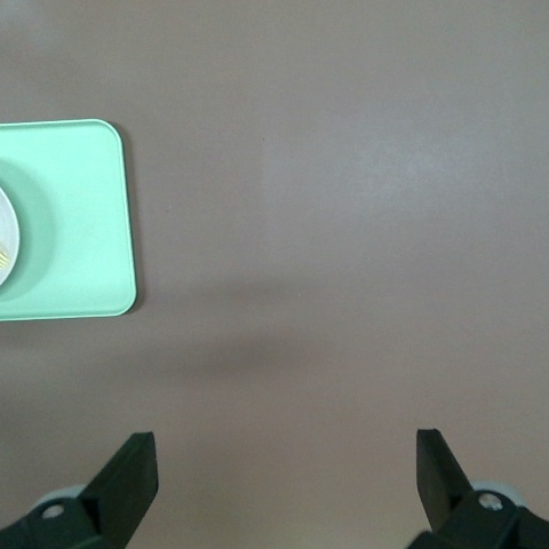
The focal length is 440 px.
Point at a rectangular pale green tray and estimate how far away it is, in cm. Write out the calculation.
Position in the image: (60, 170)
Opposite edges: (32, 122), (42, 319)
Apparent size = √((42 - 32)² + (319 - 122)²) = 197 px
Actual size ≈ 27.0 cm
Depth = focal length · actual size / apparent size = 440 · 27.0 / 197 = 60.3 cm
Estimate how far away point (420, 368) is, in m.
0.629
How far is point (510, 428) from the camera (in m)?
0.639
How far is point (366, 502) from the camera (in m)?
0.659
